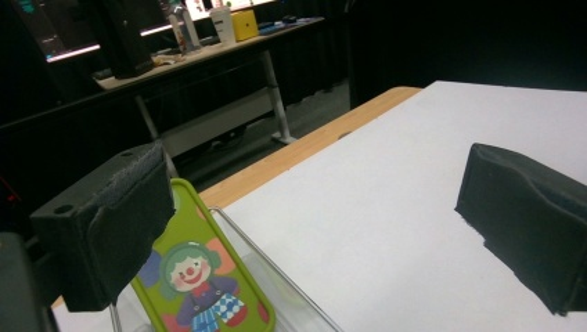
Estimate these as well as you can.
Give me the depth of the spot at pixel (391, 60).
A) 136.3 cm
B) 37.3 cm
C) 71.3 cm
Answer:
A
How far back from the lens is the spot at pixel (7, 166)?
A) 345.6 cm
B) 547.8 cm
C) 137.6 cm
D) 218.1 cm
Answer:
C
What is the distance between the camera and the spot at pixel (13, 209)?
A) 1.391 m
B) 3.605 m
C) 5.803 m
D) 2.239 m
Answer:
A
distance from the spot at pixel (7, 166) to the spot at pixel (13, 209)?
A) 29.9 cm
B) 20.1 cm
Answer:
B
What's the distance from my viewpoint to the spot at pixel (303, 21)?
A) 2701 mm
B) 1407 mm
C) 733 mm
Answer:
B
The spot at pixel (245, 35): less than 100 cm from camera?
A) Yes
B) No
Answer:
B
